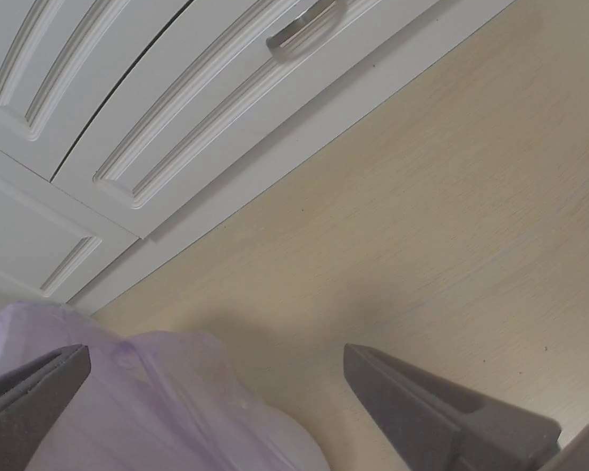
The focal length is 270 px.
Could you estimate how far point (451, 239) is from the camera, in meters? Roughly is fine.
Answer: Approx. 0.25 meters.
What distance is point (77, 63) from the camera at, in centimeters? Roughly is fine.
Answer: Approx. 20 centimeters.
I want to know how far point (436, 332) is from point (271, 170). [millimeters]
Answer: Approx. 293 millimeters.
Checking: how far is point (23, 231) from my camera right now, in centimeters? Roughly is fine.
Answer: Approx. 33 centimeters.
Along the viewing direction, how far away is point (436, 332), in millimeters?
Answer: Approx. 220 millimeters.
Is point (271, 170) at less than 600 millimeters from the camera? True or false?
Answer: True.
